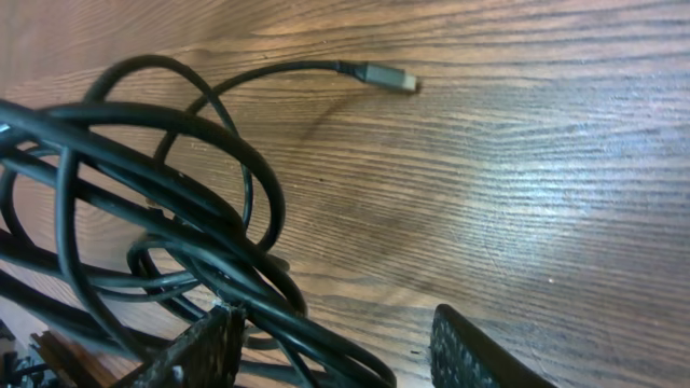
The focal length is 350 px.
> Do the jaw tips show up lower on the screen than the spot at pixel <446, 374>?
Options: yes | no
no
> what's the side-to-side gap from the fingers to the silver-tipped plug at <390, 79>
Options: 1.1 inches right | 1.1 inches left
1.1 inches right
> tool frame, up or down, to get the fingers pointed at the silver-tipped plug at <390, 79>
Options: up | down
up
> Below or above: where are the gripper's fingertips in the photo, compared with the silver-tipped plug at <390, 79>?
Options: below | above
below
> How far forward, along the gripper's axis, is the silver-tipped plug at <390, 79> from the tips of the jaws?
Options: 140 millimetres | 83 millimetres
140 millimetres
